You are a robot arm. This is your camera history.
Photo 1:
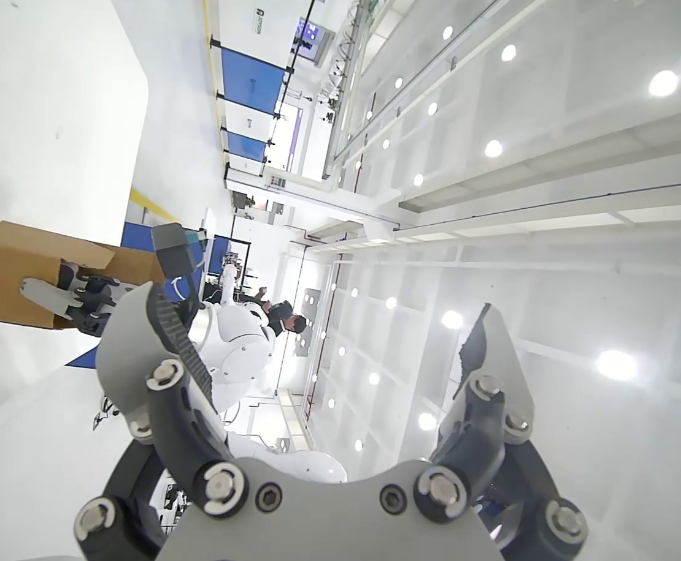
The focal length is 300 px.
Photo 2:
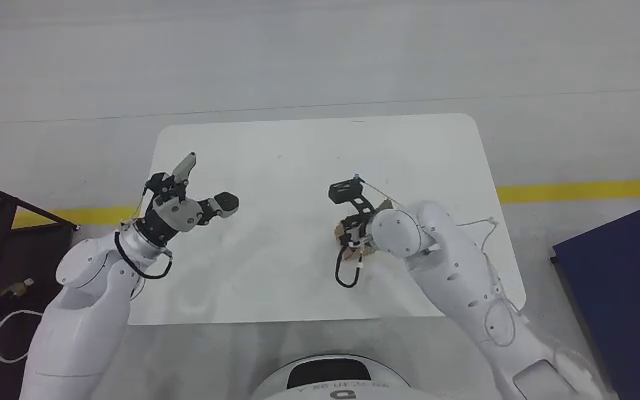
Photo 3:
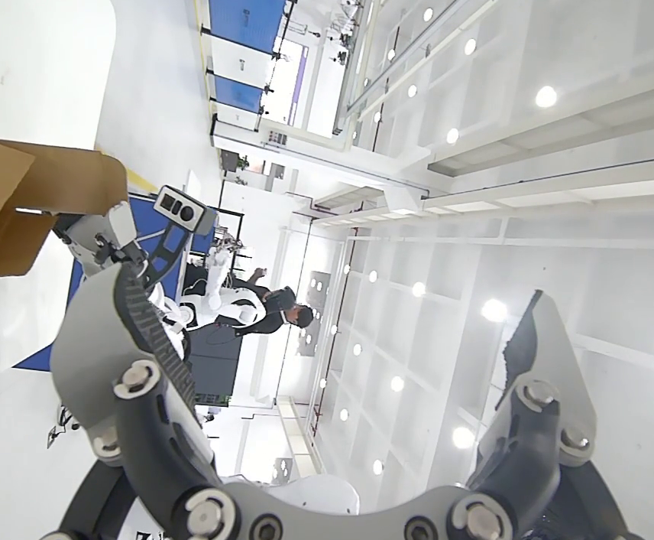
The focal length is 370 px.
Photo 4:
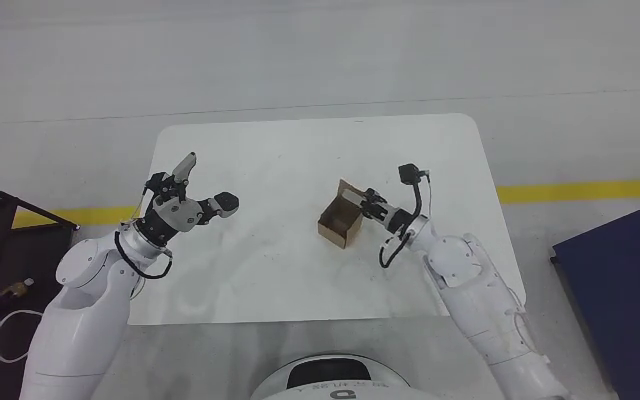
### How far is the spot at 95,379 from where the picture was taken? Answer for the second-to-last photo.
Its depth is about 0.3 ft.

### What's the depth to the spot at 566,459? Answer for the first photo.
Somewhere near 10.5 ft.

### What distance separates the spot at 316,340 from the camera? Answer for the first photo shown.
Depth: 25.9 ft.

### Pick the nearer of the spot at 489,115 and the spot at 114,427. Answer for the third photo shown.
The spot at 114,427 is nearer.

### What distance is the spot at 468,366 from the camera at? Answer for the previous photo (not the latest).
I'd estimate 16.5 ft.

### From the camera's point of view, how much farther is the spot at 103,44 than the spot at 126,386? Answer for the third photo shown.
1.8 ft.

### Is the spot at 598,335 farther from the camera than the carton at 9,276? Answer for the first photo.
Yes

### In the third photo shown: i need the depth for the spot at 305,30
The camera is 22.0 ft from the spot at 305,30.

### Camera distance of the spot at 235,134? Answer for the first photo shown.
Roughly 18.6 ft from the viewpoint.

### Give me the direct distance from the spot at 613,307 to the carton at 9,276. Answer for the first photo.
It comes to 14.1 ft.

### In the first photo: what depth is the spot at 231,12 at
The depth is 10.8 ft.

